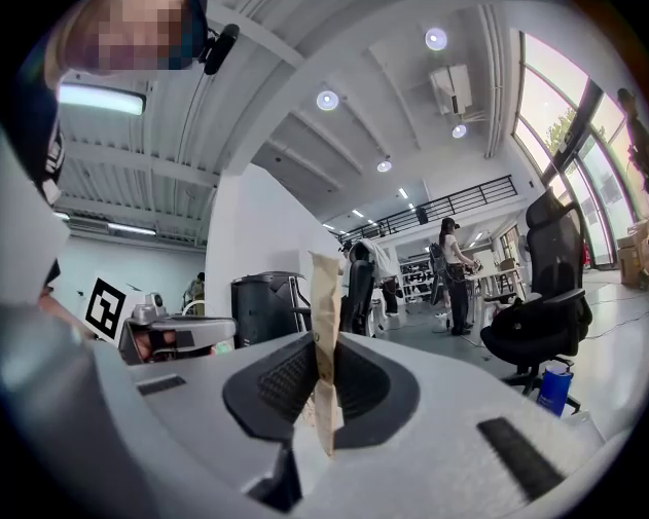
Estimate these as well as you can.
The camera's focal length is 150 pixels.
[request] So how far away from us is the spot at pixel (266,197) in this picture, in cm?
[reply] 290.0 centimetres.
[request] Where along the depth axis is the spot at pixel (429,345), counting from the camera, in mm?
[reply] 1572 millimetres.
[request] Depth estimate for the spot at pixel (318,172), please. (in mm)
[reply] 5800 millimetres.
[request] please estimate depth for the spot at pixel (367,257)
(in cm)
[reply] 113.1 centimetres.
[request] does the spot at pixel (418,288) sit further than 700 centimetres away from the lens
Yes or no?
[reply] No.
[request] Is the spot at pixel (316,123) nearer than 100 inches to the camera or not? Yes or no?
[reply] No.
